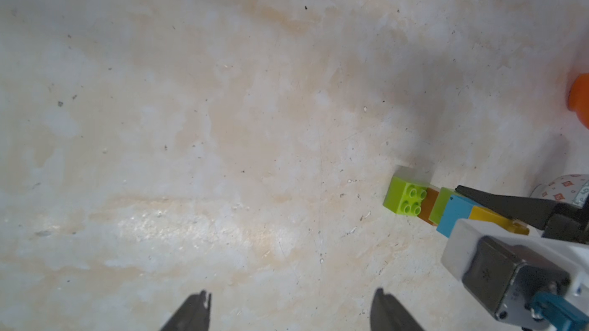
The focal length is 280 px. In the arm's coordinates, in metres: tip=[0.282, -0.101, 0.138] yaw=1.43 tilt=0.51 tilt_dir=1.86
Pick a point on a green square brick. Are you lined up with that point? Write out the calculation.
Green square brick: pixel (441, 204)
Going straight down, the gripper lands at: (202, 172)
Offset right in the picture ≈ 0.210 m
Offset up in the picture ≈ -0.051 m
Picture right, in the arm's axes = (cos(yaw), sin(yaw)) = (cos(1.43), sin(1.43)) = (0.140, 0.990)
Picture up, in the arm's axes = (-sin(yaw), cos(yaw)) = (-0.990, 0.140)
Move = offset right × picture right + offset up × picture up = 0.210 × (0.140, 0.990) + (-0.051) × (-0.990, 0.140) = (0.080, 0.201) m
Target = tip + move = (0.282, -0.101) + (0.080, 0.201) = (0.362, 0.100) m
Distance to move = √(0.080² + 0.201²) = 0.216 m
Lined up (within 0.02 m)? 0.216 ≥ 0.02, so no
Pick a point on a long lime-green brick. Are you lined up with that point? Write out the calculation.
Long lime-green brick: pixel (406, 197)
Going straight down, the gripper lands at: (202, 172)
Offset right in the picture ≈ 0.191 m
Offset up in the picture ≈ -0.051 m
Picture right, in the arm's axes = (cos(yaw), sin(yaw)) = (cos(1.43), sin(1.43)) = (0.140, 0.990)
Picture up, in the arm's axes = (-sin(yaw), cos(yaw)) = (-0.990, 0.140)
Move = offset right × picture right + offset up × picture up = 0.191 × (0.140, 0.990) + (-0.051) × (-0.990, 0.140) = (0.077, 0.182) m
Target = tip + move = (0.282, -0.101) + (0.077, 0.182) = (0.359, 0.081) m
Distance to move = √(0.077² + 0.182²) = 0.198 m
Lined up (within 0.02 m)? 0.198 ≥ 0.02, so no
